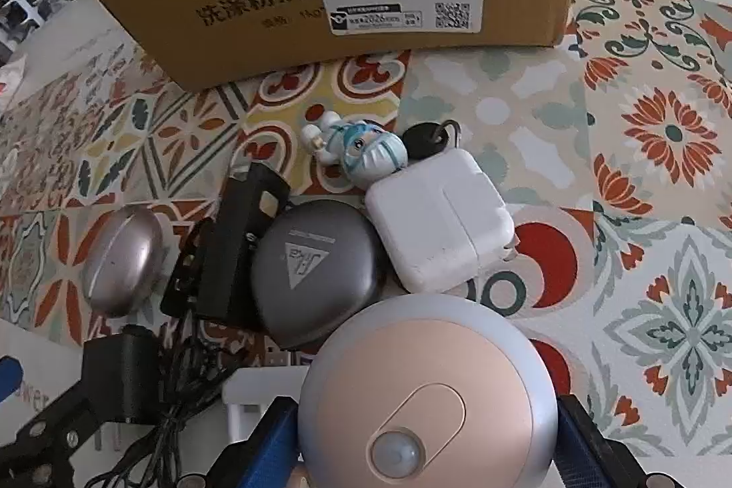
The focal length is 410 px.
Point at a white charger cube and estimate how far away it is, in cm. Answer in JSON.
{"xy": [443, 223], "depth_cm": 13.9}
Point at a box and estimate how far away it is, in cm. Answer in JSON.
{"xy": [224, 31], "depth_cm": 16.5}
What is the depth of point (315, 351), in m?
0.160
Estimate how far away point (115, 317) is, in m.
0.174
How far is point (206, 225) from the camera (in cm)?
16.6
